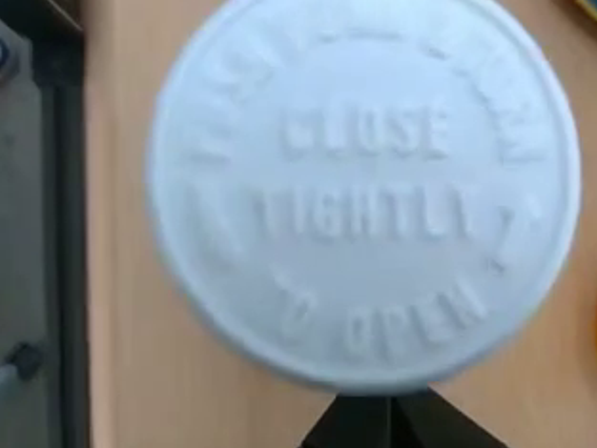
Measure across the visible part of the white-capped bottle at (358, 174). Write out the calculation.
True span ≈ 5.7 cm
Opposite edges: (180, 282), (547, 62)
Span in the image = √((547 - 180)² + (282 - 62)²) = 428 px
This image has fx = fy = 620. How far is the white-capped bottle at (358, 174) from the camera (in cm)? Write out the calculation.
Distance = focal length × true span / span in the image = 620 × 5.7 / 428 = 8.3 cm
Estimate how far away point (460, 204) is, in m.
0.081
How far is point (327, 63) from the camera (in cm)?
8.1
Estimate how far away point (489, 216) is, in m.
0.081
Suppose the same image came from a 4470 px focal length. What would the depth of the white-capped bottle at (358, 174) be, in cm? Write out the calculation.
Distance = focal length × true span / span in the image = 4470 × 5.7 / 428 = 59.5 cm
